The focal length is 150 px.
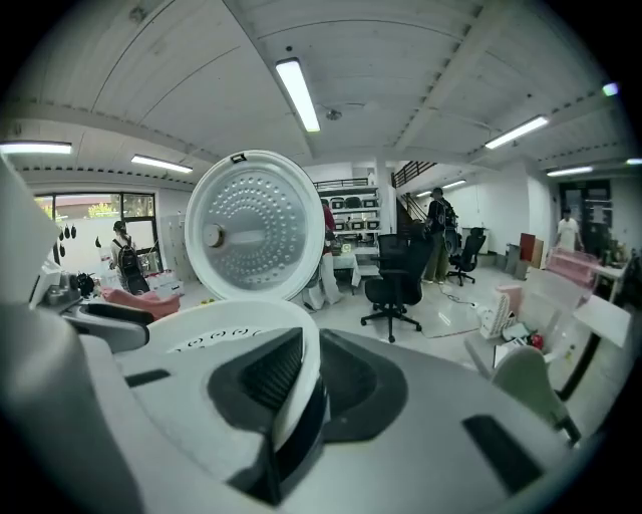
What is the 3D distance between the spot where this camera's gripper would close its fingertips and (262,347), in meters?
0.04

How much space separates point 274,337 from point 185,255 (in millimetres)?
4614

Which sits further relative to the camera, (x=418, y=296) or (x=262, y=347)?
(x=418, y=296)

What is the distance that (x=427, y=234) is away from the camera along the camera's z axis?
1.22 m

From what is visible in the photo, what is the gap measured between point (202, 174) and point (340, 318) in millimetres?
4653

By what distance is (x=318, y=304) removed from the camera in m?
2.07

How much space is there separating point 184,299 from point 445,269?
17.522 ft

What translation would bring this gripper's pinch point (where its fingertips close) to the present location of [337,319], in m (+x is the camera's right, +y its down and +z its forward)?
(0.339, 0.745, 1.703)

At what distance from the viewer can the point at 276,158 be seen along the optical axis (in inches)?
7.90

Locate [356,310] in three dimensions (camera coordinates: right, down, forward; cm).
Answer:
(61.9, 73.9, 194.9)

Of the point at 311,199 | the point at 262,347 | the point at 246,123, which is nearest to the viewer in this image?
the point at 262,347

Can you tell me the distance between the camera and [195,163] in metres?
2.42

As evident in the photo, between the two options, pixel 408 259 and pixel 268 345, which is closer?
pixel 268 345

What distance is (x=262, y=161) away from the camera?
209 millimetres

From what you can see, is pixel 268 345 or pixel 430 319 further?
pixel 430 319

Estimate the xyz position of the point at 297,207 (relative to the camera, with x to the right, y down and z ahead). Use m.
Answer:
(-0.021, -0.074, 0.221)

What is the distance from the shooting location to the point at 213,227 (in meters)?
0.24

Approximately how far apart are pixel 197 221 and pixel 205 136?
9.631ft

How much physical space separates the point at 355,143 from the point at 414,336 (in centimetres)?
355.0

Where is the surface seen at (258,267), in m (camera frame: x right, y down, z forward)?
(-0.088, 0.019, 0.246)

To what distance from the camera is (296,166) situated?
19.9cm

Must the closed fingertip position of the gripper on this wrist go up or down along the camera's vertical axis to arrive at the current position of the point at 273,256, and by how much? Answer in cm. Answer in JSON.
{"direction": "up", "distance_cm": 5.3}

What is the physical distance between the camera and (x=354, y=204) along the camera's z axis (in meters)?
2.85

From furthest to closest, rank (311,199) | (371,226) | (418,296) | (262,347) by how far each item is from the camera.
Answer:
1. (371,226)
2. (418,296)
3. (311,199)
4. (262,347)

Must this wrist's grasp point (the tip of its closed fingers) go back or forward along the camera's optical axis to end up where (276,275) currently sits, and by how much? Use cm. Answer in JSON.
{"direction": "forward", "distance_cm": 13.5}

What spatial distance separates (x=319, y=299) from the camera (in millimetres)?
2082

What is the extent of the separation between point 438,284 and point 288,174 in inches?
132.14
